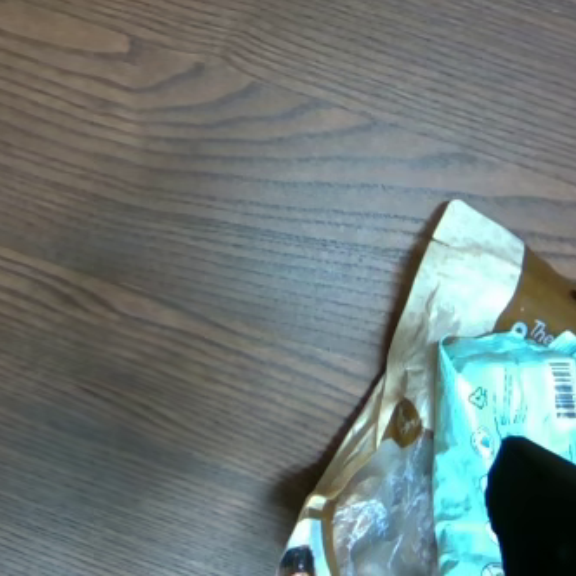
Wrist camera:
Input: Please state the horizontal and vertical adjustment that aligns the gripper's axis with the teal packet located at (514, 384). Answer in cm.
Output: You'd move 13.1 centimeters to the right and 7.7 centimeters down.
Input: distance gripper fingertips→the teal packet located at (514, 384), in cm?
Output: Distance is 19.4 centimeters.
